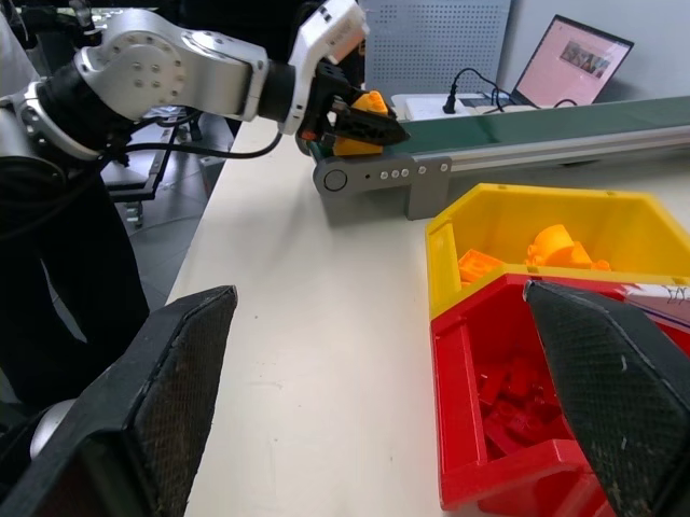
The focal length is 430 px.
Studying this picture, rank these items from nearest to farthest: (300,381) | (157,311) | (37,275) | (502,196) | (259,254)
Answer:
(157,311), (300,381), (502,196), (259,254), (37,275)

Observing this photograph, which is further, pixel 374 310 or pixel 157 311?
pixel 374 310

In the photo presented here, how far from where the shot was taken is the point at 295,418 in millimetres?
270

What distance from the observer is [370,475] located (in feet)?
0.791

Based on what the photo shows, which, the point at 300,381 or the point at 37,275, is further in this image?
the point at 37,275

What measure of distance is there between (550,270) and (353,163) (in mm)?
197

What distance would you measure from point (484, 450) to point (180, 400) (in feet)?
0.588

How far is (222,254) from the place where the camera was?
0.403m

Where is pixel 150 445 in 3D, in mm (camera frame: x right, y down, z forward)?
(-27, 27, 60)

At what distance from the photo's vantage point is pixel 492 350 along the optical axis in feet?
0.914

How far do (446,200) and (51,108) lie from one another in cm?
35.6

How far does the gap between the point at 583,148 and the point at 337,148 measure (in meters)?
0.277

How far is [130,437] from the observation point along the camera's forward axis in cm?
5.7

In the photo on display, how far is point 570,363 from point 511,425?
0.185 metres

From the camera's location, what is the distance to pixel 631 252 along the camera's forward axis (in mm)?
335

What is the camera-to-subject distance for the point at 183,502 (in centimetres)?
7.0

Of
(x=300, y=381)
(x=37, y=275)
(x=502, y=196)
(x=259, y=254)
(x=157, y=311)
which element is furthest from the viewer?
(x=37, y=275)

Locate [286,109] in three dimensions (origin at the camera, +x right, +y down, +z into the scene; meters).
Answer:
(-0.043, -0.123, 0.349)

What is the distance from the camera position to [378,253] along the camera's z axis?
40.2 cm

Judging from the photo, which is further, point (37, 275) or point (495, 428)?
point (37, 275)

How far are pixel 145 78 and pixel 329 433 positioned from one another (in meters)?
0.273

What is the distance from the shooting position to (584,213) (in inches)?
13.57

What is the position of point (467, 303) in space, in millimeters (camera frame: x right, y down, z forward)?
(81, 28, 268)
